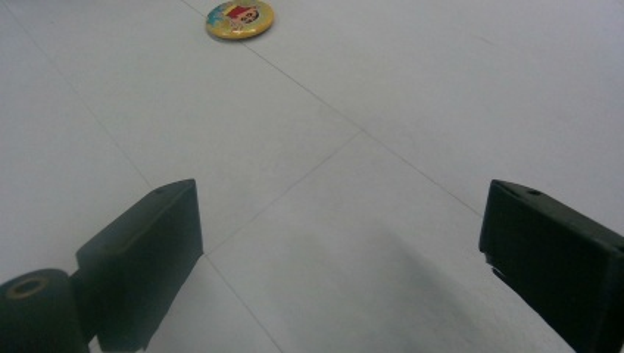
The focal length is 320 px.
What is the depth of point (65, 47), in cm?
19.7
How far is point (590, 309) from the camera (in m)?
0.064
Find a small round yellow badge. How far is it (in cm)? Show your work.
Position in the image: (239, 18)
Edges: (208, 19), (273, 19)
Apparent span = 273 - 208 = 65 px
Physical span ≈ 4.1 cm
Depth = focal length × physical span / apparent span = 320 × 4.1 / 65 = 20.2 cm
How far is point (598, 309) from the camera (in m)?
0.062
